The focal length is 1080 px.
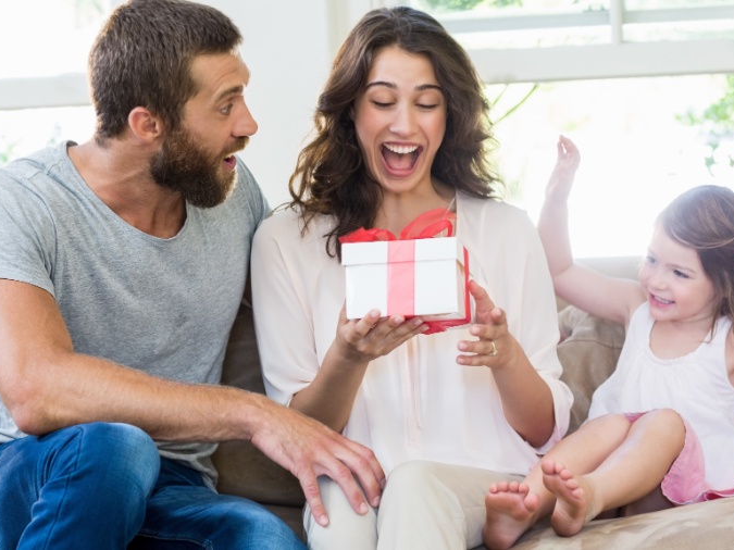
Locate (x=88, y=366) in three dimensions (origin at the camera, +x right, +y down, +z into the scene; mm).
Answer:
(-413, 136, 1590)

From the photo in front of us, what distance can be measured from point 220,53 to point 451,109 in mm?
428

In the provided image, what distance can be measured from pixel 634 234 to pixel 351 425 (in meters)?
2.84

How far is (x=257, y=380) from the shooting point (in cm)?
210

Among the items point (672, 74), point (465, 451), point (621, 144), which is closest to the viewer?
point (465, 451)

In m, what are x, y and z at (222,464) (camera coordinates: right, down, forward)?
(-0.28, 0.37, 2.07)

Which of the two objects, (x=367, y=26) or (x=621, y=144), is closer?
(x=367, y=26)

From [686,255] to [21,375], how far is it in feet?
4.01

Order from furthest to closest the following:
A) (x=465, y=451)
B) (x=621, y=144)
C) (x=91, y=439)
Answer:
(x=621, y=144)
(x=465, y=451)
(x=91, y=439)

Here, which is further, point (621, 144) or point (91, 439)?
point (621, 144)

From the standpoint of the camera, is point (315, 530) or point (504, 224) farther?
point (504, 224)

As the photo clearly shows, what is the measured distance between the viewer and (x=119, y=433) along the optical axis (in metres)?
1.50

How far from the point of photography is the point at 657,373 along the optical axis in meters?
2.02

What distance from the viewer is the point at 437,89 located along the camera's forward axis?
1.94 meters

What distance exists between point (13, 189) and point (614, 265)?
119 cm

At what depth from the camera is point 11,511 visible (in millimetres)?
1590

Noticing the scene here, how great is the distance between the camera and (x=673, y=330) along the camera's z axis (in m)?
2.08

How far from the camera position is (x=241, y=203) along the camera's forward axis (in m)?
2.06

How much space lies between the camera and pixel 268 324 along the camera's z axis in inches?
76.1

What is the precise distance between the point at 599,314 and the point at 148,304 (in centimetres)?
89

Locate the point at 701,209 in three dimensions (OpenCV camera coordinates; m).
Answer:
(0.63, -0.12, 2.04)

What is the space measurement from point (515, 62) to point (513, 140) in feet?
6.59

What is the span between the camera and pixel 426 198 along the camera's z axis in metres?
2.02
